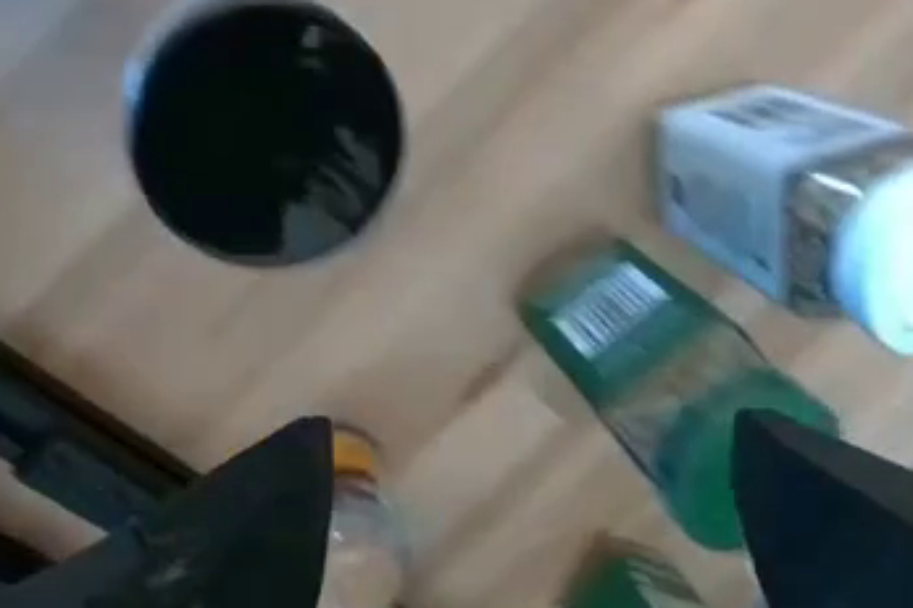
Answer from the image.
**Explaining to a person looking back at the camera: is the green-lidded jar at (656, 377) on their left or right relative to the white-lidded jar at (851, 235)?**
right

**Measured horizontally, which is nearer the left border of the photo: the black-lidded jar at (264, 125) or the white-lidded jar at (851, 235)?**
the black-lidded jar

**If something struck the black-lidded jar at (264, 125) on its left as seen in the photo, would the black-lidded jar at (264, 125) move toward the middle or the edge of the frame?**
the middle

**With y measured upward from the image's bottom edge, which of the white-lidded jar at (851, 235) or the green-lidded jar at (656, 377) comes first when sorting by y ascending?**
the green-lidded jar

